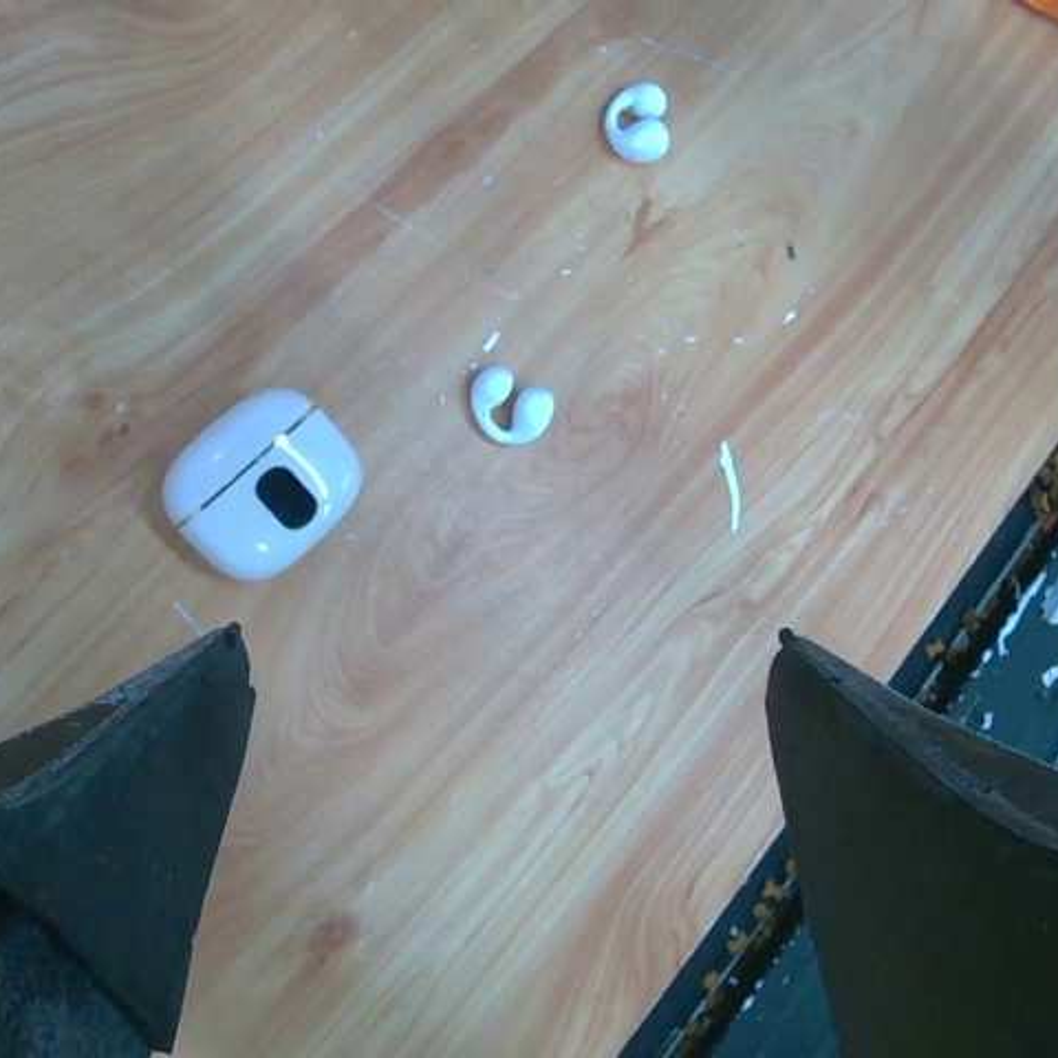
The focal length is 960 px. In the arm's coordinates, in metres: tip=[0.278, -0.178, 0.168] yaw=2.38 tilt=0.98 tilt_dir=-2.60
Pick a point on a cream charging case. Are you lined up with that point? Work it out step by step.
Cream charging case: pixel (263, 479)
Where the gripper would land, going straight down: (318, 610)
Error right in the picture ≈ -0.021 m
Error up in the picture ≈ 0.038 m
Picture right, in the arm's axes = (cos(yaw), sin(yaw)) = (cos(2.38), sin(2.38)) = (-0.724, 0.690)
Picture up, in the arm's axes = (-sin(yaw), cos(yaw)) = (-0.690, -0.724)
Move = error right × picture right + error up × picture up = -0.021 × (-0.724, 0.690) + 0.038 × (-0.690, -0.724) = (-0.011, -0.042) m
Goal = tip + move = (0.278, -0.178) + (-0.011, -0.042) = (0.267, -0.220) m
Length of the move = √((-0.011)² + (-0.042)²) = 0.043 m
Lined up (within 0.02 m)? 0.043 ≥ 0.02, so no
